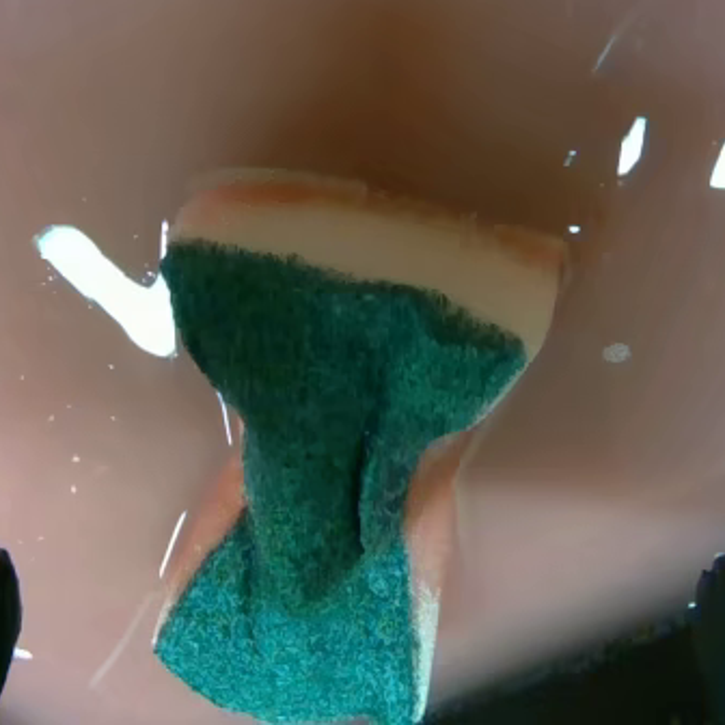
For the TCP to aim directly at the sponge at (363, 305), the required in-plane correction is 0.1in right and 1.5in up.
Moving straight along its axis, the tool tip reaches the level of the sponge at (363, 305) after 0.3in.
